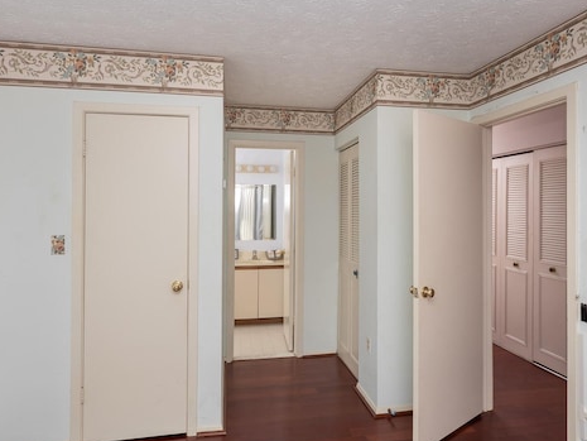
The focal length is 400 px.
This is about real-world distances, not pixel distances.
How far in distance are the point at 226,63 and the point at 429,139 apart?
1.38 metres

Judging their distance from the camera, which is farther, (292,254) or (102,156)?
(292,254)

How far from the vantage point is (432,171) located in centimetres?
231

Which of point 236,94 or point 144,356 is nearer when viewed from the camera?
point 144,356

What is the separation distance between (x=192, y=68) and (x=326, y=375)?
260cm

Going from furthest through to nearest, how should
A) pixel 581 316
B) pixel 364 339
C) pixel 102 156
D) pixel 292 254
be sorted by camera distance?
pixel 292 254 > pixel 364 339 > pixel 102 156 > pixel 581 316

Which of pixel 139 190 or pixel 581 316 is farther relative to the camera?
pixel 139 190

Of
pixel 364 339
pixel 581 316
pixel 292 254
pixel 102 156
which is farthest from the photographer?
pixel 292 254

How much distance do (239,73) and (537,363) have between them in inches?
141

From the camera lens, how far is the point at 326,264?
3815 millimetres

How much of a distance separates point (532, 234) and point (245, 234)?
11.0 feet

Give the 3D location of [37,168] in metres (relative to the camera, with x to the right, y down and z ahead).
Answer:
(-1.47, -0.30, 2.32)

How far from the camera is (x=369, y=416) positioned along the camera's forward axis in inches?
106

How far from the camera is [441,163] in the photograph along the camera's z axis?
7.74ft

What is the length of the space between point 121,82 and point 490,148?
2.47m

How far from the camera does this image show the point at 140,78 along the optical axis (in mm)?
2410

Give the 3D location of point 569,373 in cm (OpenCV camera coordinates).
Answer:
(139, 77, 194)

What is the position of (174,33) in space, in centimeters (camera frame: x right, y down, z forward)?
(-63, -100, 214)

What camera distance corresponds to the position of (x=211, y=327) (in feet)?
8.16

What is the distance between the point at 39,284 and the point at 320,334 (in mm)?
2399

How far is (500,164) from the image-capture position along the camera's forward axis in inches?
159

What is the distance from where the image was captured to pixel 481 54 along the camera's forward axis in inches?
94.2

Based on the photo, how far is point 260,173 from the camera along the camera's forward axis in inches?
210
